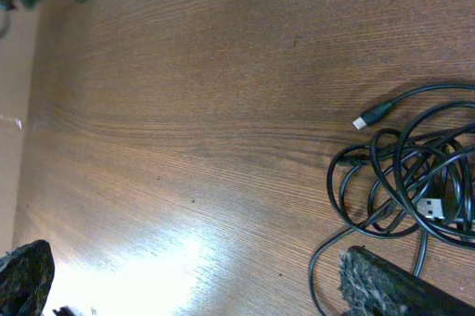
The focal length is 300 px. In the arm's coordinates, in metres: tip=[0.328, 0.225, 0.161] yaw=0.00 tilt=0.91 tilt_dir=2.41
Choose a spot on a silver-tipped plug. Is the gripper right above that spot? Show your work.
Silver-tipped plug: at (363, 121)
Where the gripper would land: (362, 219)
Error right in the image ≈ 0.005 m
Error up in the image ≈ 0.070 m
Image right, in the arm's axes = (cos(yaw), sin(yaw)) = (cos(0.00), sin(0.00)) = (1.000, 0.000)
Image up, in the arm's axes = (-sin(yaw), cos(yaw)) = (0.000, 1.000)
Move = error right * image right + error up * image up = 0.005 * (1.000, 0.000) + 0.070 * (0.000, 1.000) = (0.005, 0.070) m
Goal = tip + move = (0.328, 0.225) + (0.005, 0.070) = (0.333, 0.295) m
Distance to move = sqrt(0.005^2 + 0.070^2) = 0.070 m
Lined up (within 0.02 m)? 0.070 >= 0.02, so no
